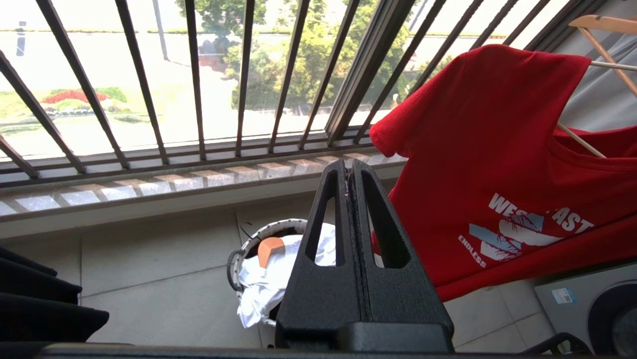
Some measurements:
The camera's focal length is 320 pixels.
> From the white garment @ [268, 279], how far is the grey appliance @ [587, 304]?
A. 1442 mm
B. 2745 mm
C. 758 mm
A.
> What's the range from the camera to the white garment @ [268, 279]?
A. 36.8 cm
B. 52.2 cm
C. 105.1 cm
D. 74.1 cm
C.
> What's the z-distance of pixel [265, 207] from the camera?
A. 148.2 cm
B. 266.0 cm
A.
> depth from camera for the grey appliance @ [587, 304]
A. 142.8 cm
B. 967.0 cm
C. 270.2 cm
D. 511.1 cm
A.
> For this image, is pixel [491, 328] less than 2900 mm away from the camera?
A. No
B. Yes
B.
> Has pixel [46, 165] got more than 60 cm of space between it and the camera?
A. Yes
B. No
A.
